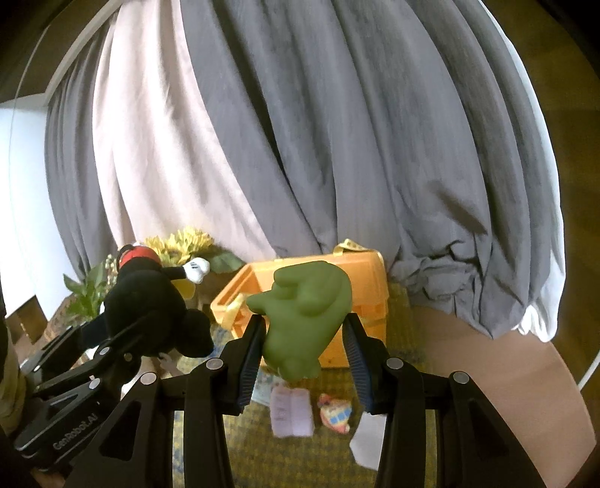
Which is closer to the camera if you compare the green soft toy at (304, 319) and the colourful small toy at (336, 413)? the green soft toy
I'm about to grab the green soft toy at (304, 319). How wide is it? 40 mm
What is the distance between the camera and the small booklet at (293, 413)? 254 mm
How far away does the white paper at (369, 439) sit from the point where this was shot? 220 mm
